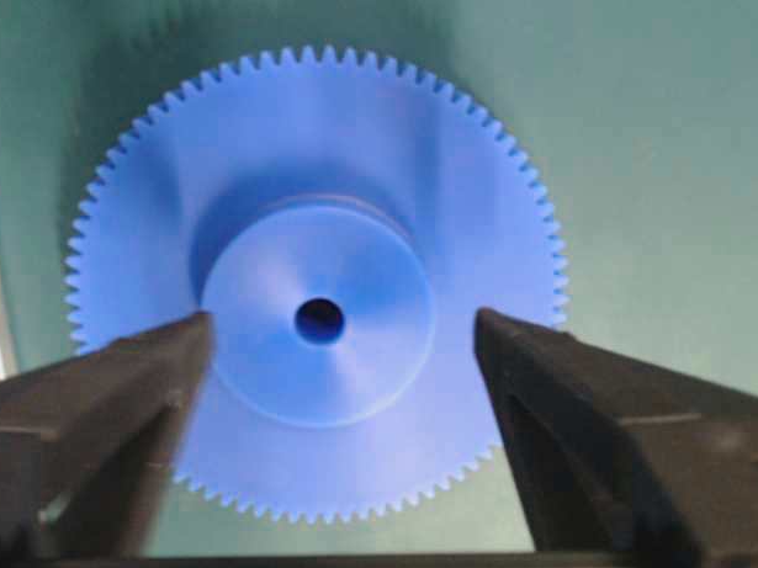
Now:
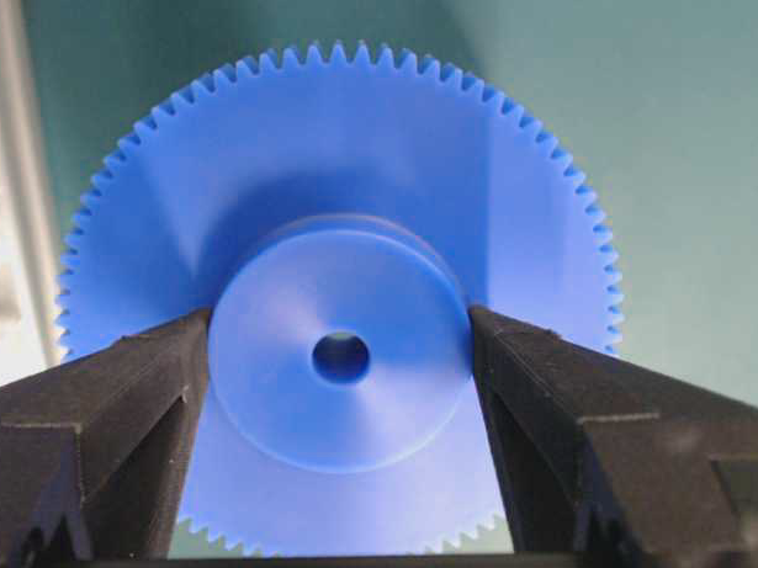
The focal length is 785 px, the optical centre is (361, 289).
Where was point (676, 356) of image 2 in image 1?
hidden
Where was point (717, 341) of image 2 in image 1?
hidden
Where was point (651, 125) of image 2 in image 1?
[653, 172]
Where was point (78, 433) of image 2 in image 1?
on the gripper
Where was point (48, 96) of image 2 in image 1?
out of view
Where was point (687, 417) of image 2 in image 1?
on the gripper
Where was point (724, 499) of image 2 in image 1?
on the gripper
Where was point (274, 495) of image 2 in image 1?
out of view
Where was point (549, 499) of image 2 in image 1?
on the gripper
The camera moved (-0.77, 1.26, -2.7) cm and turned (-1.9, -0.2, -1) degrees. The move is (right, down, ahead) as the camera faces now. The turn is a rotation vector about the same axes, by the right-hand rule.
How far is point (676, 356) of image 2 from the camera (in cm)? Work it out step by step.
In image 1: hidden, so can't triangulate
Depth by eye ≈ 25.8 cm
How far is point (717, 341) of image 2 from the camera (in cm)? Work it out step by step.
In image 1: hidden, so can't triangulate
Depth by eye ≈ 25.7 cm
